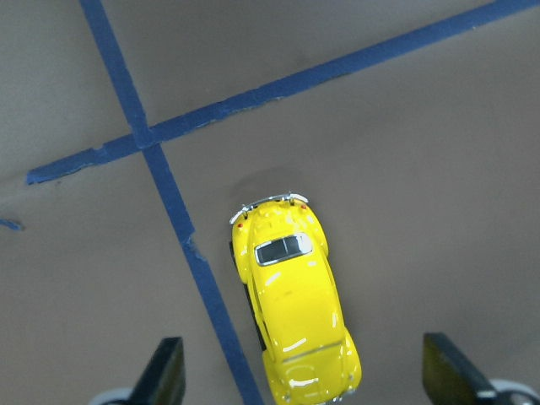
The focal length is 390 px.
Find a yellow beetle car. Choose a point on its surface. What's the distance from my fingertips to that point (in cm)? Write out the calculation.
Where the fingertips would meet: pixel (301, 346), depth: about 16.0 cm
Yellow beetle car: pixel (278, 244), depth: about 18.5 cm
Ahead = object depth - fingertip depth = 18.5 - 16.0 = 2.5 cm
Right of the fingertips: about -0.9 cm
Down from the fingertips: about -3.9 cm
Straight-line distance = sqrt(ahead^2 + right^2 + down^2) = sqrt(2.5^2 + (-0.9)^2 + (-3.9)^2) = 4.7 cm
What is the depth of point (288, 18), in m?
0.21
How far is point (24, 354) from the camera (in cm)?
20.5
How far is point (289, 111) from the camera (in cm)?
21.0
